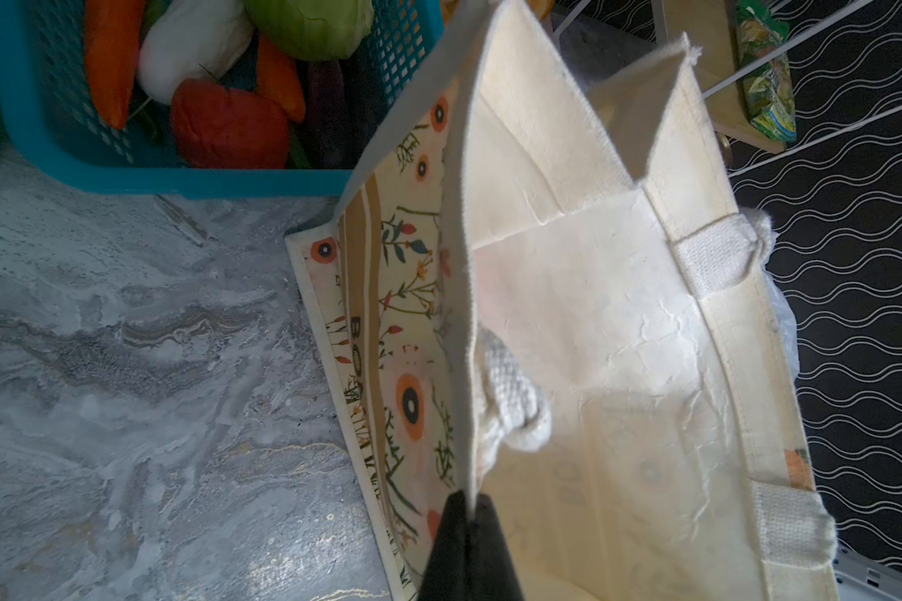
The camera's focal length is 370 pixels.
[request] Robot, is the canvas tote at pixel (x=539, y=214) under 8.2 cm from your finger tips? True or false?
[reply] False.
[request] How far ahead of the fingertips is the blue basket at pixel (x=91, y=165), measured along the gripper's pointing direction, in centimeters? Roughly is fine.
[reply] 14
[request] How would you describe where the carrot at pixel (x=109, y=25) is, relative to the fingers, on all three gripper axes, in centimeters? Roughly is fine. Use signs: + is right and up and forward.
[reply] (-23, +13, +23)
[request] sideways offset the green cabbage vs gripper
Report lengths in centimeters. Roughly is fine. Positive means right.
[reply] -11
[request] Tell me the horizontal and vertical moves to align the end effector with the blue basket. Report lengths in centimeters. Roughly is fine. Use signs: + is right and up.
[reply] (-20, +6)
